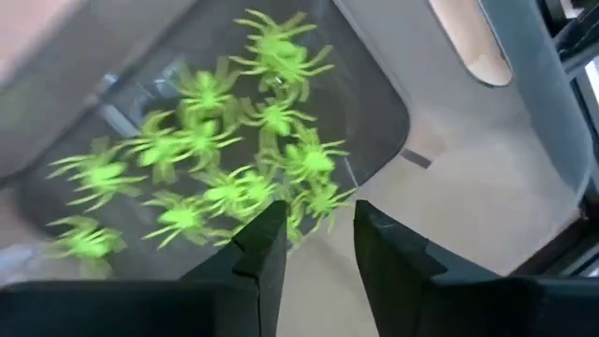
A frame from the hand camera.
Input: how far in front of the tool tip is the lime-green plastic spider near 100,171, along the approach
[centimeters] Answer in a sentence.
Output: The along-axis distance from the fingertips to the lime-green plastic spider near 100,171 works out to 3.2 centimeters.
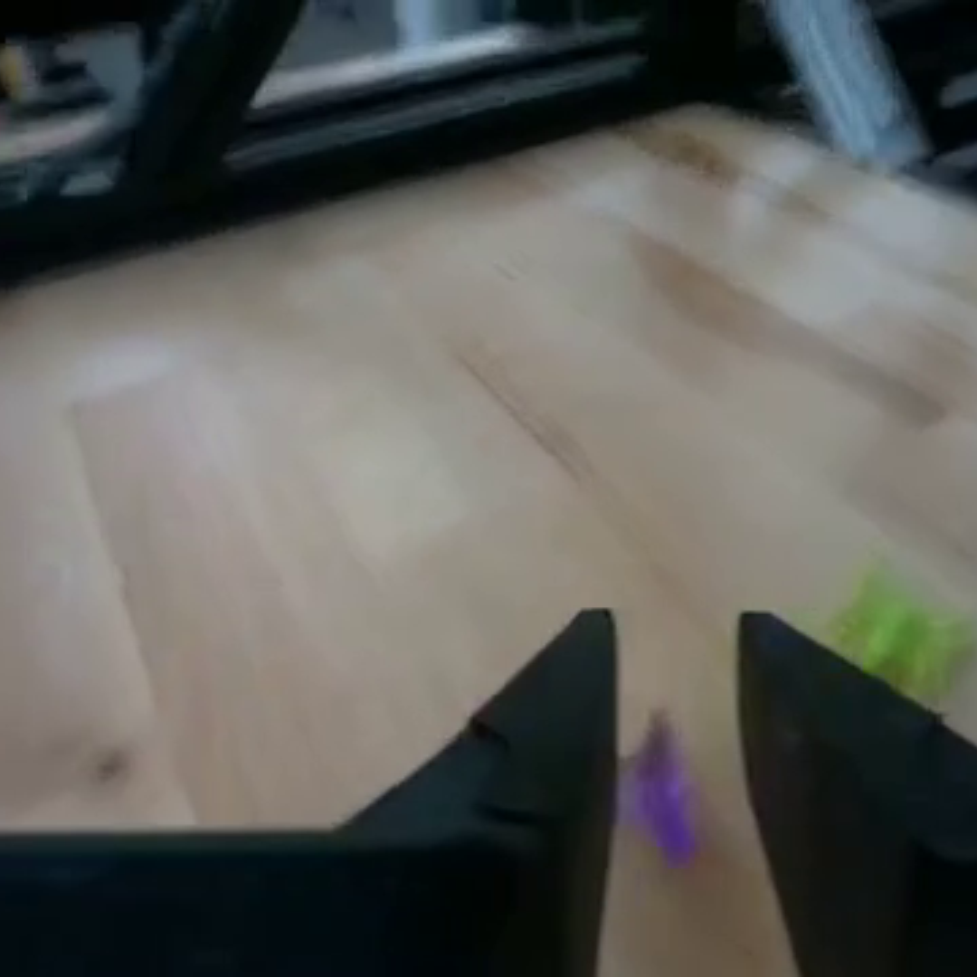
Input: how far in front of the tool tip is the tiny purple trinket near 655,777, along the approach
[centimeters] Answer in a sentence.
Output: The along-axis distance from the fingertips to the tiny purple trinket near 655,777 works out to 1.5 centimeters.
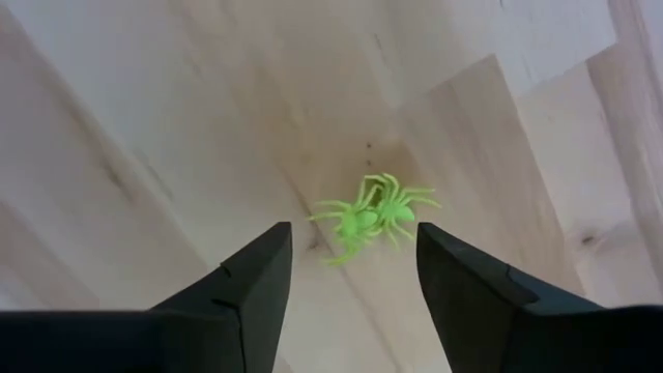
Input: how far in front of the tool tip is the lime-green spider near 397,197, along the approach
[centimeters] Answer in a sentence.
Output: The along-axis distance from the fingertips to the lime-green spider near 397,197 works out to 2.6 centimeters.
